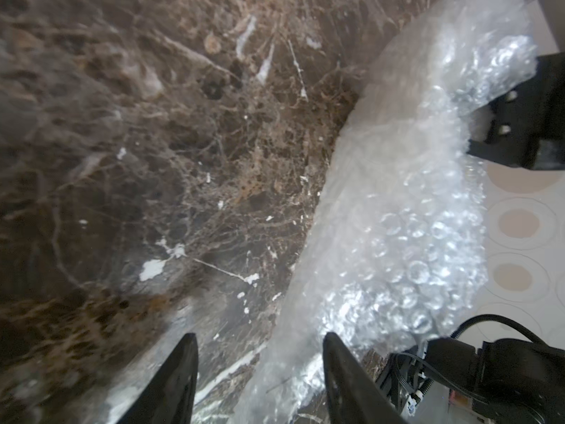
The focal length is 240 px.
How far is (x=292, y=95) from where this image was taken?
5.78 inches

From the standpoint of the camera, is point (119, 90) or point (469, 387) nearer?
point (119, 90)

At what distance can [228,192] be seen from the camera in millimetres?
118

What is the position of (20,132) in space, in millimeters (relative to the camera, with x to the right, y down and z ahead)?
(-77, -22, 62)

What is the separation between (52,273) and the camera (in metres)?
0.070

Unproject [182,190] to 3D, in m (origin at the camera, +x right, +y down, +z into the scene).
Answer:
(-0.044, -0.009, 0.100)

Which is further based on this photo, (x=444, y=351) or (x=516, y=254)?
(x=516, y=254)

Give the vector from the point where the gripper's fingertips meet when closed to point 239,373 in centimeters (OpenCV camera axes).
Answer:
(-1.5, 3.5, 3.8)

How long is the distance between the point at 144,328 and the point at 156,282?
0.018 meters

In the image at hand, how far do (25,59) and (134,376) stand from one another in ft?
0.360

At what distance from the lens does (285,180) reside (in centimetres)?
14.8

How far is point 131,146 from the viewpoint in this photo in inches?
3.31

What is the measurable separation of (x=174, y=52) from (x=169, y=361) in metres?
0.109

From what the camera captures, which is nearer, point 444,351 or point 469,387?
point 469,387

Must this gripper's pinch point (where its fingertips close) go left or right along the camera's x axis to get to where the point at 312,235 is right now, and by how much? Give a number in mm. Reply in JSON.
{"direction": "right", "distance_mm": 29}

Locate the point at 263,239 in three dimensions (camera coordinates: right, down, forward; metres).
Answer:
(-0.012, 0.015, 0.138)

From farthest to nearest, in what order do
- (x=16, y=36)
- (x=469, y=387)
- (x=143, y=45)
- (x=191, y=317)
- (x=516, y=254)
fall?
(x=516, y=254) → (x=469, y=387) → (x=191, y=317) → (x=143, y=45) → (x=16, y=36)

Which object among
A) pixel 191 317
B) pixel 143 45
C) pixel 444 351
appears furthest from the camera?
pixel 444 351

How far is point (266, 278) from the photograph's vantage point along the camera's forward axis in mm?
143

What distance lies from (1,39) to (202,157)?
6.7 cm

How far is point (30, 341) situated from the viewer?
0.220 feet

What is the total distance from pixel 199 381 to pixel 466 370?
376 millimetres

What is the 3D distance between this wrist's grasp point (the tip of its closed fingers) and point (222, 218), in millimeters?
56

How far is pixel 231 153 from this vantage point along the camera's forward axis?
0.117 meters

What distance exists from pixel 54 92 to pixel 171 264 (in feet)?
0.225

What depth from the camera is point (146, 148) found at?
0.088 metres

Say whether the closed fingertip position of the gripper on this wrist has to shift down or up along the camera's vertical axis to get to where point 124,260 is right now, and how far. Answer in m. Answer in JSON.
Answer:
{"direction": "up", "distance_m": 0.033}
